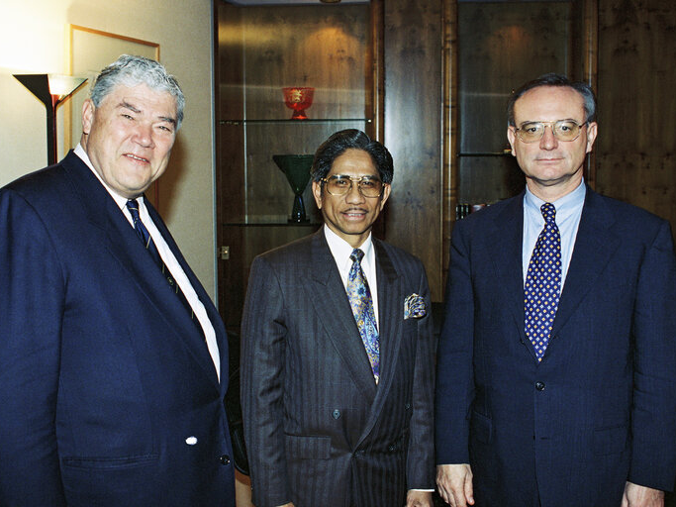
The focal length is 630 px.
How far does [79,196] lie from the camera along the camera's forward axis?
1.43 meters

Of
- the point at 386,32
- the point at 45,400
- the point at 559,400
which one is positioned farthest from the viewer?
the point at 386,32

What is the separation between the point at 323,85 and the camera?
443 cm

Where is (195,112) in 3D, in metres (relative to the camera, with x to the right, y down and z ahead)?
(-0.86, -0.85, 3.80)

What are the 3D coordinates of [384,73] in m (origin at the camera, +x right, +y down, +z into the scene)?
(0.30, -1.14, 4.02)

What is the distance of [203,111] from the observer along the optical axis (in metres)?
3.88

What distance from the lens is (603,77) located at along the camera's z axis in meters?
4.22

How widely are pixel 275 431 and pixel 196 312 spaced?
17.3 inches

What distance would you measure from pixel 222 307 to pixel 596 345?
110 inches

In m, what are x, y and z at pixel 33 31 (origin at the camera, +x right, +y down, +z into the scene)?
(-1.30, -0.95, 2.66)

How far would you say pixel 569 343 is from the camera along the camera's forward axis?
176 cm

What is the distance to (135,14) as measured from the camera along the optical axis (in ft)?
10.9

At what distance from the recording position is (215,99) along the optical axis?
3974 mm

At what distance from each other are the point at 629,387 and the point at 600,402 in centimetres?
11

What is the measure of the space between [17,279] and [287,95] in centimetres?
315

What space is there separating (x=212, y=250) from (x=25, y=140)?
62.0 inches

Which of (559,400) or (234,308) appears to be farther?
(234,308)

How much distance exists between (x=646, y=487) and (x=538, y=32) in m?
3.54

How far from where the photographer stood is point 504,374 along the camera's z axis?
182 cm

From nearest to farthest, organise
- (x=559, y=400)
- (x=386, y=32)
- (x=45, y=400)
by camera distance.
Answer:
(x=45, y=400) → (x=559, y=400) → (x=386, y=32)

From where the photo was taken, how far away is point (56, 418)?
4.43 feet

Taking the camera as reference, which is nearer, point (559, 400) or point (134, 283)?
point (134, 283)

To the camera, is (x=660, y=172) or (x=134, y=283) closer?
(x=134, y=283)
